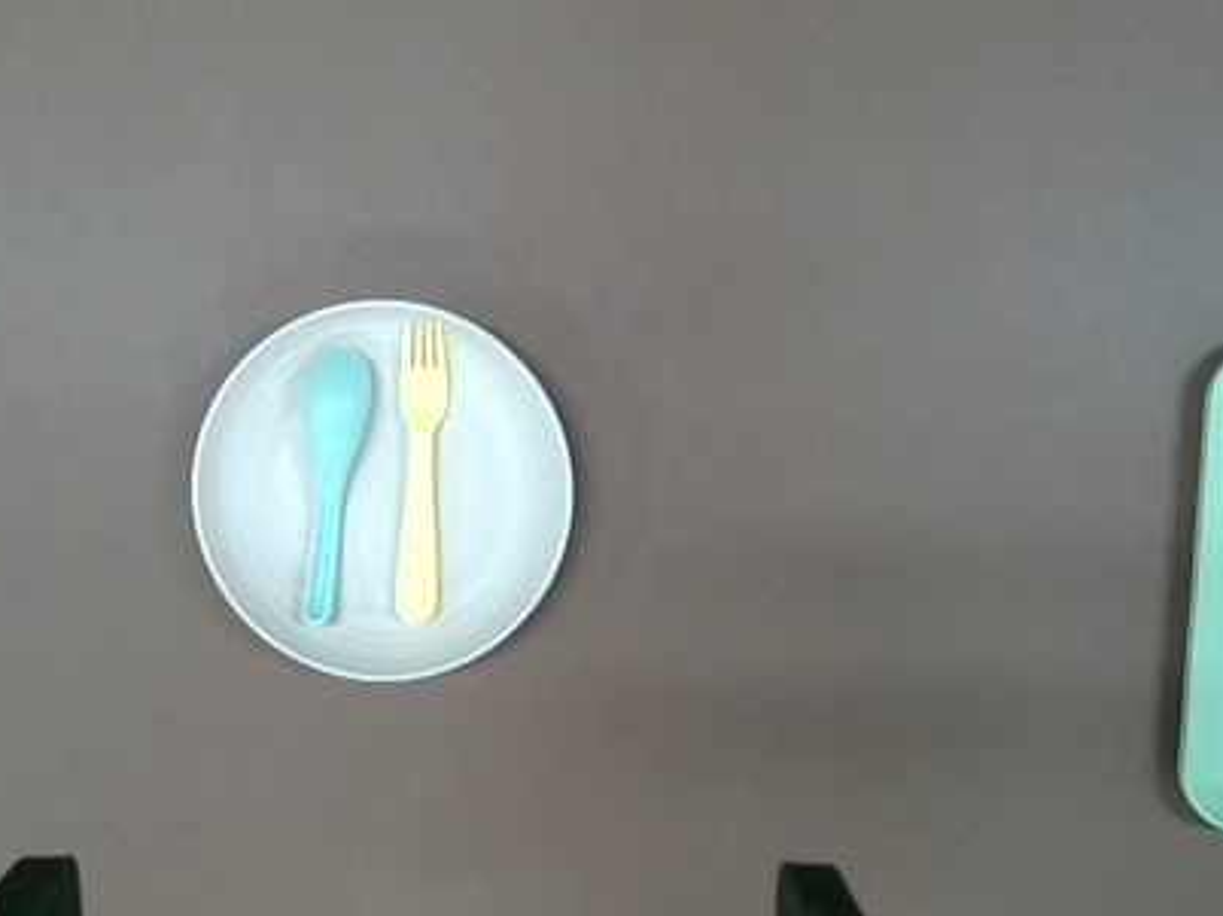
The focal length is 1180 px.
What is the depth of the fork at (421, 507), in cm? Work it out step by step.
Physical size ≈ 15.9 cm
Edge pixels: (420, 622), (425, 324)
Size in the image = √((425 - 420)² + (622 - 324)²) = 298 px
Depth = focal length × physical size / size in the image = 1180 × 15.9 / 298 = 63.0 cm
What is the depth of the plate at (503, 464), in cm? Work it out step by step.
Physical size ≈ 20.0 cm
Edge pixels: (381, 302), (381, 680)
Size in the image = 680 - 302 = 378 px
Depth = focal length × physical size / size in the image = 1180 × 20.0 / 378 = 62.4 cm
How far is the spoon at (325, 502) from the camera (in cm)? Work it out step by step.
Physical size ≈ 15.1 cm
Edge pixels: (312, 625), (343, 344)
Size in the image = √((343 - 312)² + (625 - 344)²) = 283 px
Depth = focal length × physical size / size in the image = 1180 × 15.1 / 283 = 63.0 cm
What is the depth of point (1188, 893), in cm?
64.3
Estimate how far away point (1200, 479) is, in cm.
62.3
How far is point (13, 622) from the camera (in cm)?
64.4
